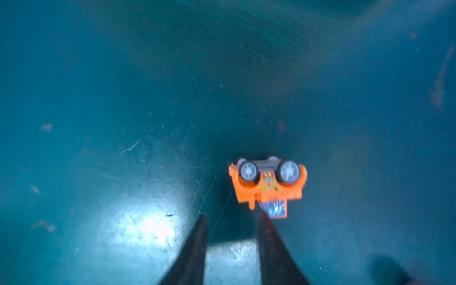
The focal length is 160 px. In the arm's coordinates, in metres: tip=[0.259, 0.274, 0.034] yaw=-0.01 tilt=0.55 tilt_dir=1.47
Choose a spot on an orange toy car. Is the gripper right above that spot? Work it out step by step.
Orange toy car: pixel (268, 183)
Spot straight below the gripper: (225, 207)
Offset right in the picture ≈ 0.021 m
Offset up in the picture ≈ 0.023 m
Picture right, in the arm's axes = (cos(yaw), sin(yaw)) = (cos(-0.01), sin(-0.01)) = (1.000, -0.010)
Picture up, in the arm's axes = (-sin(yaw), cos(yaw)) = (0.010, 1.000)
Move = offset right × picture right + offset up × picture up = 0.021 × (1.000, -0.010) + 0.023 × (0.010, 1.000) = (0.021, 0.023) m
Target = tip + move = (0.259, 0.274) + (0.021, 0.023) = (0.280, 0.297) m
Length of the move = √(0.021² + 0.023²) = 0.031 m
Lined up (within 0.02 m)? 0.031 ≥ 0.02, so no
